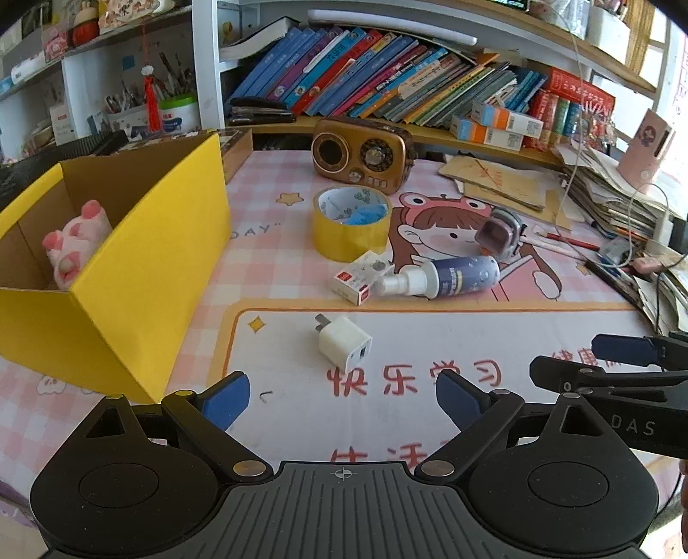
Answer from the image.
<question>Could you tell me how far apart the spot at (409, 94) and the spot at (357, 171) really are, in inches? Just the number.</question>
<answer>11.1</answer>
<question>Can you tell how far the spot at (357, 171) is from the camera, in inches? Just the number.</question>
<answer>15.9</answer>
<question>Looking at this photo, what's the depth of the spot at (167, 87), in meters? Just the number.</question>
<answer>0.563</answer>
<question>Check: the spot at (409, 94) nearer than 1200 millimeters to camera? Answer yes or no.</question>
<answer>Yes.</answer>
